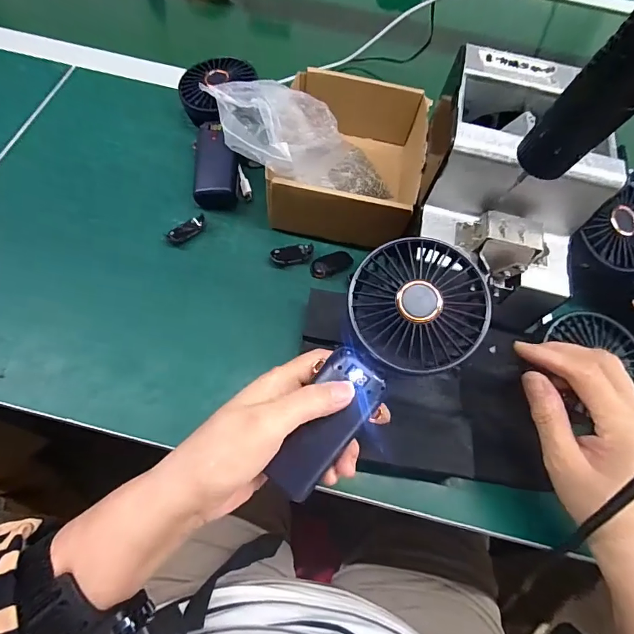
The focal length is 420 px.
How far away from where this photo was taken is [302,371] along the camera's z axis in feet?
0.912

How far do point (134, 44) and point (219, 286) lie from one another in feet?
3.757

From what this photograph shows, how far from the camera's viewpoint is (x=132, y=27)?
110.5cm

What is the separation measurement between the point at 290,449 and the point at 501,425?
0.204m

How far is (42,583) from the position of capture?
0.728 feet

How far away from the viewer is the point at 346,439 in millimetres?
263

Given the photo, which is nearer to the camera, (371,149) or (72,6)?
(371,149)

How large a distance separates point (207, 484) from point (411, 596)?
1.242ft

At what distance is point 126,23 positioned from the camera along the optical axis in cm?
108.9

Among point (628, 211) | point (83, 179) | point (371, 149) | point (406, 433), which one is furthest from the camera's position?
point (371, 149)

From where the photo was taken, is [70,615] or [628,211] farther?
[628,211]

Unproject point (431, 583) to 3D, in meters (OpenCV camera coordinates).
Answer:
(0.126, 0.296, 0.482)

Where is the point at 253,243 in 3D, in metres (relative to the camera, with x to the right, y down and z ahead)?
(-0.065, -0.074, 0.415)

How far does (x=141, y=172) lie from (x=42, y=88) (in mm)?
212

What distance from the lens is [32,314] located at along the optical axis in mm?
361

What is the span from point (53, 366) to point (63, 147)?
0.883 feet

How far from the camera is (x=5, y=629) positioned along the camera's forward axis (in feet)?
0.687

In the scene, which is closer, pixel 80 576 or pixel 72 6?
pixel 80 576

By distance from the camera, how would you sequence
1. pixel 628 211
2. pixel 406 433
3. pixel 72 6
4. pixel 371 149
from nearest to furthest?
pixel 406 433 < pixel 628 211 < pixel 371 149 < pixel 72 6

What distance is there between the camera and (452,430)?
1.082 feet

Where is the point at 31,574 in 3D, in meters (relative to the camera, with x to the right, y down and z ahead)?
(-0.154, 0.138, 0.224)

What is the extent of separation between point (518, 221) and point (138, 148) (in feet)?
1.301

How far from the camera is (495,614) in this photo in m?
0.492
